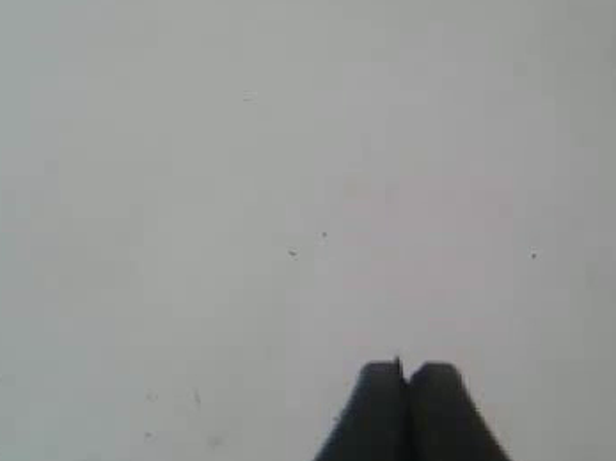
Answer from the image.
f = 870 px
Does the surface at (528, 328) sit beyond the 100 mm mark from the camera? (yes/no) Yes
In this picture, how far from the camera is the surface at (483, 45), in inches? Close to 17.6 in.
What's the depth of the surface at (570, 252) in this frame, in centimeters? I'd say 33.7 cm.
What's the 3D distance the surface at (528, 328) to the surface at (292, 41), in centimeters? Approximately 21.5 cm.
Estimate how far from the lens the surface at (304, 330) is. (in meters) Looks like 0.314 m.
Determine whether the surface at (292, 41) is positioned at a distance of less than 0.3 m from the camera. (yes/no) No
